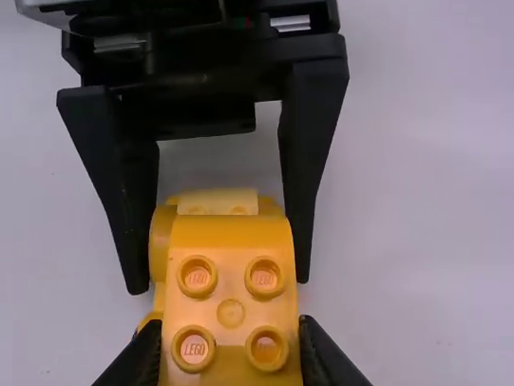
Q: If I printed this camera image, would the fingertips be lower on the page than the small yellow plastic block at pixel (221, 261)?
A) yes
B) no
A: A) yes
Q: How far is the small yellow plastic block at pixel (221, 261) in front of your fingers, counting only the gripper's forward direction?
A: 6 millimeters.
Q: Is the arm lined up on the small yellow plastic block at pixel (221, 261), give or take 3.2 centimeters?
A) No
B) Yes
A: B) Yes
